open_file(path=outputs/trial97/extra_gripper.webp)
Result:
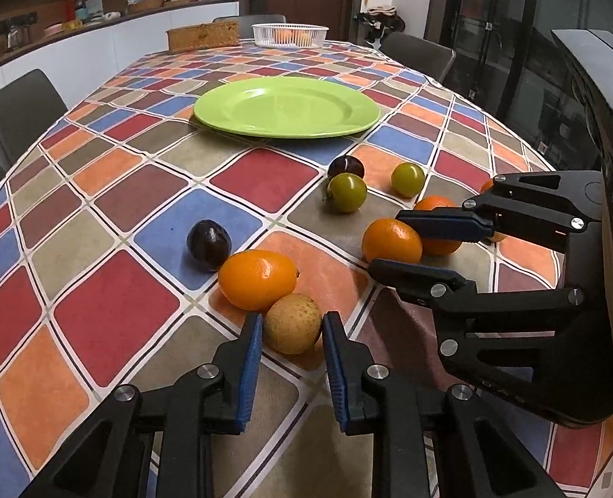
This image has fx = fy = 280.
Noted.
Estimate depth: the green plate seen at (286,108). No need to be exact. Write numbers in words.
twelve inches
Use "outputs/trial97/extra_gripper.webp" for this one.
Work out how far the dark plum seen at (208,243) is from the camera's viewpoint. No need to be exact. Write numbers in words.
six inches
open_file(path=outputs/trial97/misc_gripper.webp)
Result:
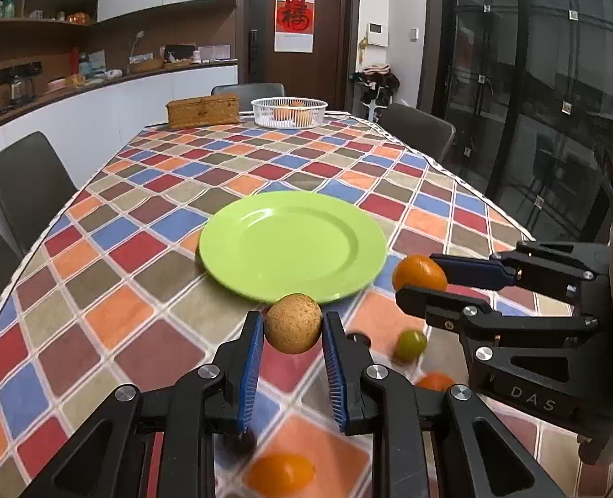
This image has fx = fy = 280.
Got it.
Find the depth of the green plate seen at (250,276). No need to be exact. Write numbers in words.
eleven inches
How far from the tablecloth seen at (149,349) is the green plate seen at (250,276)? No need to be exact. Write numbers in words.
five inches
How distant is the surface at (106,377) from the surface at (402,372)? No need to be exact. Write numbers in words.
ten inches
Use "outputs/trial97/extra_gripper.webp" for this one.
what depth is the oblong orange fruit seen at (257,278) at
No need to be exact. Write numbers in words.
five inches
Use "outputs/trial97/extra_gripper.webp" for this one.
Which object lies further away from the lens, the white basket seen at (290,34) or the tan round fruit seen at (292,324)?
the white basket
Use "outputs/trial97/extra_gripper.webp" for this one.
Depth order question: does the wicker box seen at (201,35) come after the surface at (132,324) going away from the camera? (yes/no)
yes
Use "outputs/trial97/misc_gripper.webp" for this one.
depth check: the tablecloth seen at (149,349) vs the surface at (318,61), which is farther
the surface at (318,61)
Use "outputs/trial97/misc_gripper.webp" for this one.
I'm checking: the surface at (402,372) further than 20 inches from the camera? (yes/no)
no
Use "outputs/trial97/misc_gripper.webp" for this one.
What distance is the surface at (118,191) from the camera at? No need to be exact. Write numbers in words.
eighteen inches
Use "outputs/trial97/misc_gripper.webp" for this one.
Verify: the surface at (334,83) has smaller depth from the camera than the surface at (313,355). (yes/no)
no
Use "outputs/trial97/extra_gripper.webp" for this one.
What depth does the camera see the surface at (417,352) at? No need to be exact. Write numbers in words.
five inches
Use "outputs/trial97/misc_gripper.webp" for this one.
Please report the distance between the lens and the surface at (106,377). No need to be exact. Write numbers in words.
seven inches
